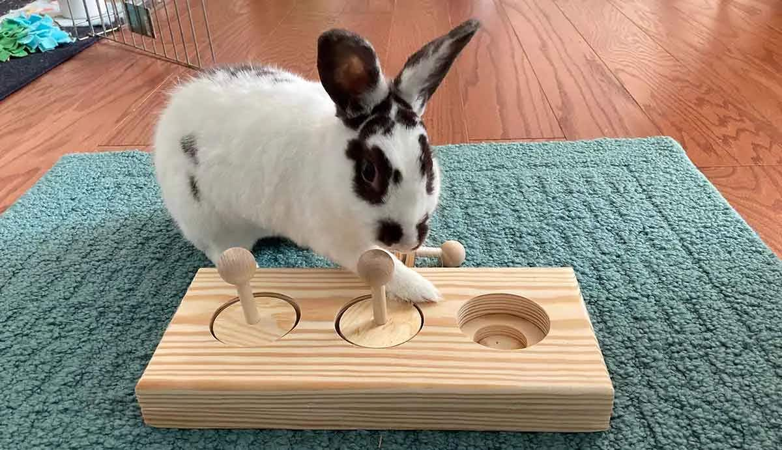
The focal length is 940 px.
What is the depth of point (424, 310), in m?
0.664
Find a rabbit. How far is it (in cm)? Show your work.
Position in the image: (308, 155)
Edge pixels: (156, 167), (427, 144)
Apparent size = sqrt((427 - 156)**2 + (167 - 144)**2) = 272 px
Physical size ~ 20.2 cm
Distance = focal length * physical size / apparent size = 940 * 20.2 / 272 = 69.8 cm
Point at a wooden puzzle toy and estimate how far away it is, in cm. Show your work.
Position in the image: (378, 350)
Edge pixels: (156, 350), (601, 354)
Apparent size = sqrt((601 - 156)**2 + (354 - 350)**2) = 445 px
Physical size ~ 29.8 cm
Distance = focal length * physical size / apparent size = 940 * 29.8 / 445 = 62.9 cm
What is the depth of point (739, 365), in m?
0.670
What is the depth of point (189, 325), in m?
0.658
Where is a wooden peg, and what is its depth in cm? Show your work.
Position in the image: (240, 278)
Edge pixels: (231, 249), (254, 323)
Apparent size = sqrt((254 - 231)**2 + (323 - 249)**2) = 77 px
Physical size ~ 5.1 cm
Distance = focal length * physical size / apparent size = 940 * 5.1 / 77 = 62.3 cm
